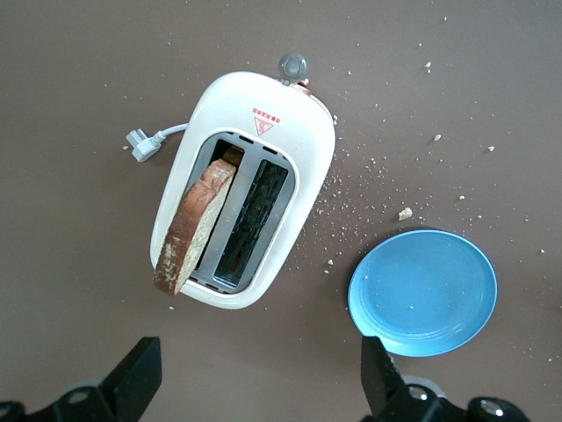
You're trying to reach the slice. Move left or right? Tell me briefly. The slice? left.
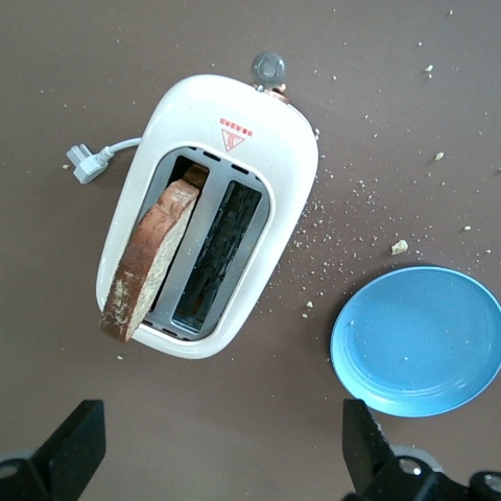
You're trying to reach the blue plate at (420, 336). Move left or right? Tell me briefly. The blue plate? right.
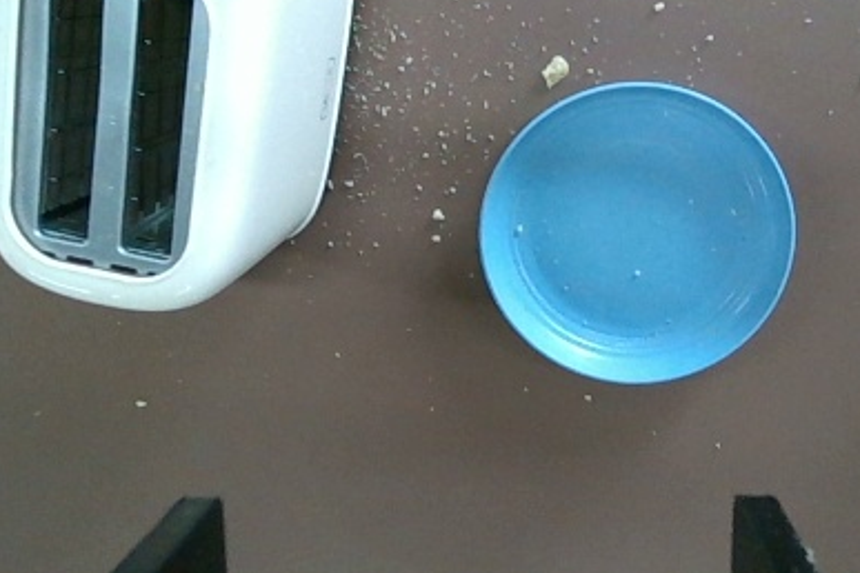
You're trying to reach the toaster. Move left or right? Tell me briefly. The toaster? left.
